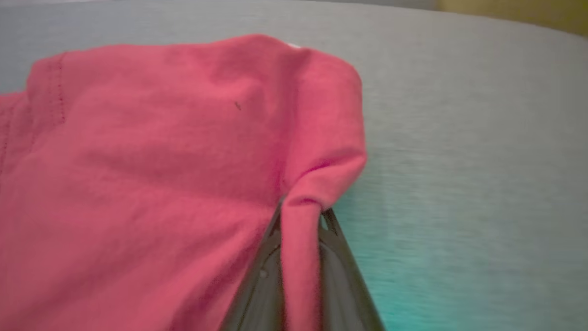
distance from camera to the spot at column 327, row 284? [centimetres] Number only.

6.3

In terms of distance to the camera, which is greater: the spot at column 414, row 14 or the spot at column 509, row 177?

spot at column 414, row 14

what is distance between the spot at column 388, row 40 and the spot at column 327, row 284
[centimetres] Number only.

22.3

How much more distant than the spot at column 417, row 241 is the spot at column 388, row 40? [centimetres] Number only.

10.0

